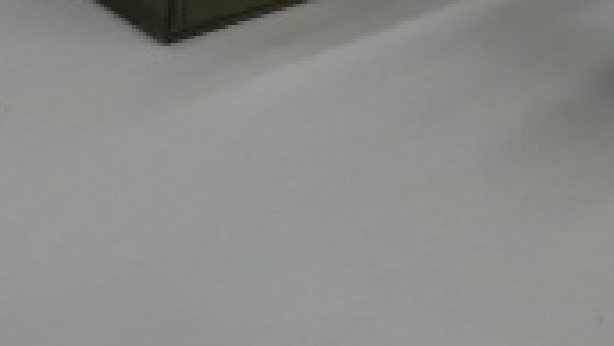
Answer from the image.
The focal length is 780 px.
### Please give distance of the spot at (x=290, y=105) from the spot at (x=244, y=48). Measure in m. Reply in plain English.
I'd say 0.043m.

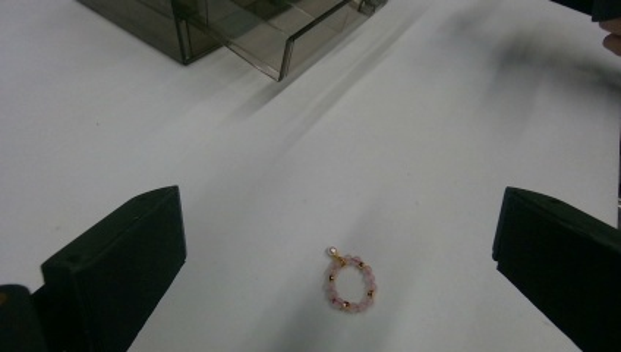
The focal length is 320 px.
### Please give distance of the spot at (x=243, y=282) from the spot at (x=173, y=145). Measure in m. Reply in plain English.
I'd say 0.097m.

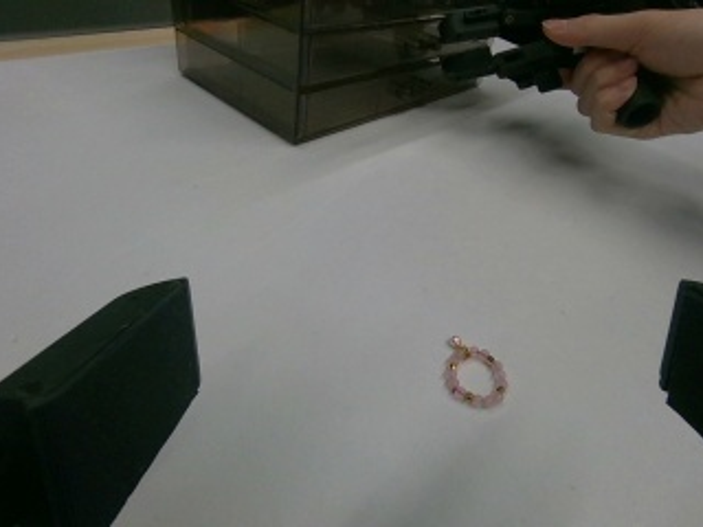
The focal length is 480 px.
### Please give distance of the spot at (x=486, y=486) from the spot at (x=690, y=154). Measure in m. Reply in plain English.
I'd say 0.397m.

